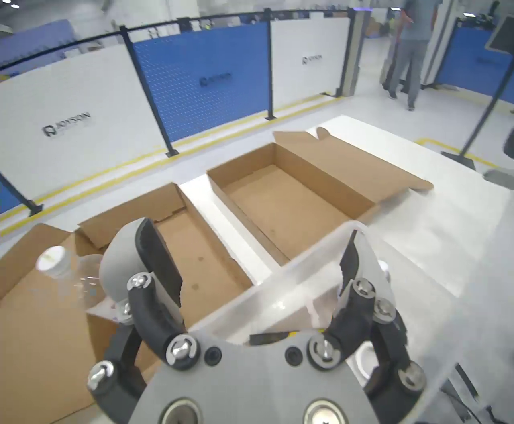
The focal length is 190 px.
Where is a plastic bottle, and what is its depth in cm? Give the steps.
Position in the image: (75, 274)
Edges: (61, 294), (86, 255)
Apparent size = √((86 - 61)² + (294 - 255)²) = 46 px
Actual size ≈ 5.2 cm
Depth = focal length · actual size / apparent size = 190 · 5.2 / 46 = 21.5 cm
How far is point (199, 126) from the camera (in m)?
2.247
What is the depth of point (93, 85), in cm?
150.6
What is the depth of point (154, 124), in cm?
196.5
